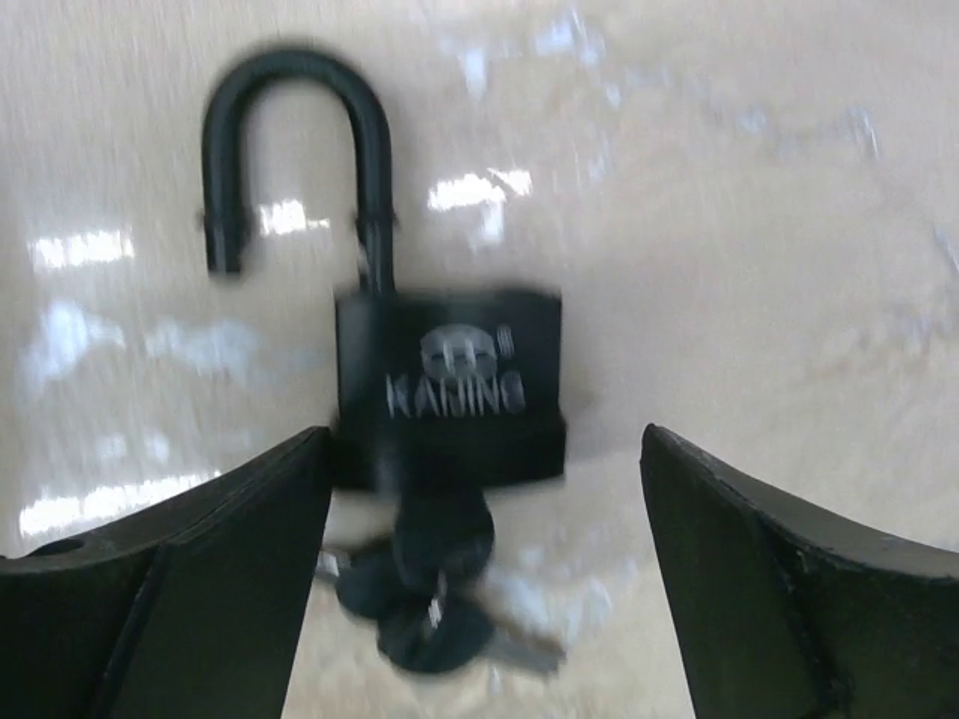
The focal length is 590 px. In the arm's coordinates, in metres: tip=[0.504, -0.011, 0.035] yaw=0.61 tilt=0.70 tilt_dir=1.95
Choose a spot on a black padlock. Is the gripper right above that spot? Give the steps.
Black padlock: at (447, 373)
Spot straight below the gripper: (485, 439)
Error right in the image ≈ -0.011 m
Error up in the image ≈ 0.020 m
Image right, in the arm's axes = (cos(yaw), sin(yaw)) = (cos(0.61), sin(0.61)) = (0.820, 0.573)
Image up, in the arm's axes = (-sin(yaw), cos(yaw)) = (-0.573, 0.820)
Move = error right · image right + error up · image up = -0.011 · (0.820, 0.573) + 0.020 · (-0.573, 0.820) = (-0.020, 0.010) m
Goal = tip + move = (0.504, -0.011) + (-0.020, 0.010) = (0.484, -0.001) m
Distance to move = √((-0.020)² + 0.010²) = 0.022 m
Lined up (within 0.02 m)? 0.022 ≥ 0.02, so no
